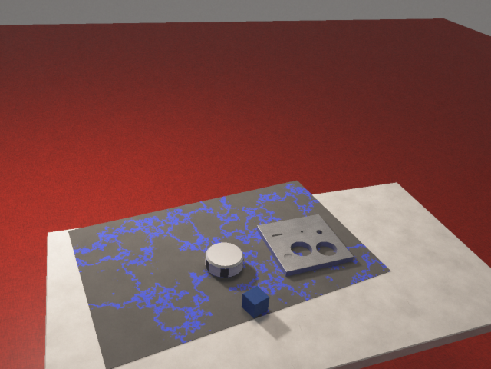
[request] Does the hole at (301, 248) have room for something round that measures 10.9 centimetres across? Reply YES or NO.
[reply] NO
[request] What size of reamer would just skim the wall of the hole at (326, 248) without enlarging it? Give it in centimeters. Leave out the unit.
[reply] 5.1
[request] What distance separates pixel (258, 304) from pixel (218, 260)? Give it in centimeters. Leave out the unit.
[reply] 14.7
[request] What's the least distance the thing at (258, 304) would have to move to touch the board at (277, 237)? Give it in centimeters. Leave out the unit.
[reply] 9.7
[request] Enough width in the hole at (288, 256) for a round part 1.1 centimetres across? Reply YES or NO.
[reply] YES
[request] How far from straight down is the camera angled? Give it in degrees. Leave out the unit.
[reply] 57
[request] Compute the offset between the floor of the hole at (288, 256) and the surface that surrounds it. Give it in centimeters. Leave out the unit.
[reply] 0.3
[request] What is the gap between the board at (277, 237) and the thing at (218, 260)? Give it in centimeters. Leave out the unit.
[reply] 7.7
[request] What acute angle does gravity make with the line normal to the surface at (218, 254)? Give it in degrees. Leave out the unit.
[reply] 0
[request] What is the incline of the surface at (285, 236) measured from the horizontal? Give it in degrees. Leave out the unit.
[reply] 1
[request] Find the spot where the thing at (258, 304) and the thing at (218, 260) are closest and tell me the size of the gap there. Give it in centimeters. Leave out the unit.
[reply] 7.5
